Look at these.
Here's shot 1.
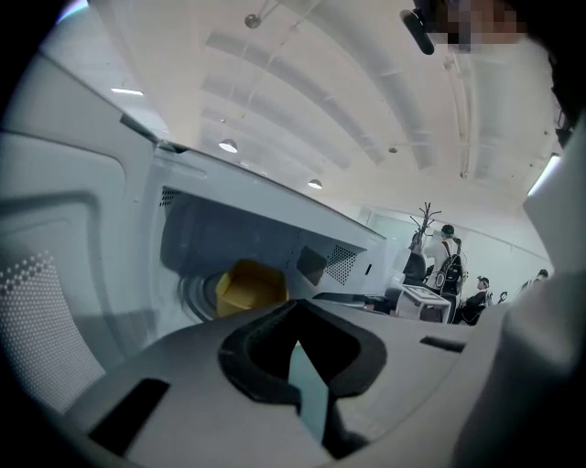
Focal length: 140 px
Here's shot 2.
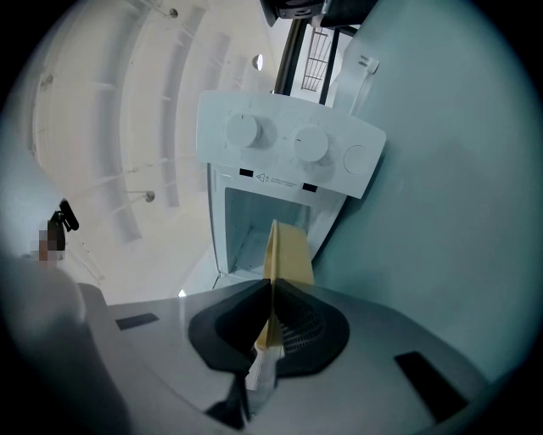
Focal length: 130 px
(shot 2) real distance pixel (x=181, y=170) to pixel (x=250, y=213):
3.8 m
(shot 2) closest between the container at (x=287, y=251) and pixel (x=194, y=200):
the container at (x=287, y=251)
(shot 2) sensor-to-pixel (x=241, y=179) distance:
0.2 m
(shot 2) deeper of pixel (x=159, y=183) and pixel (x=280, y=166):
pixel (x=159, y=183)
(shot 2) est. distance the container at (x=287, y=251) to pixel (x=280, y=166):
0.1 m
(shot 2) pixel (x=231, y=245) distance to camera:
0.3 m
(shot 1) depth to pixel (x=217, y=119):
3.5 m
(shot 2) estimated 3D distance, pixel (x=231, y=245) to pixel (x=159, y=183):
3.6 m
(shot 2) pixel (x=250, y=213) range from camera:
0.5 m
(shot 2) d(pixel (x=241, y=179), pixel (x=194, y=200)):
4.4 m
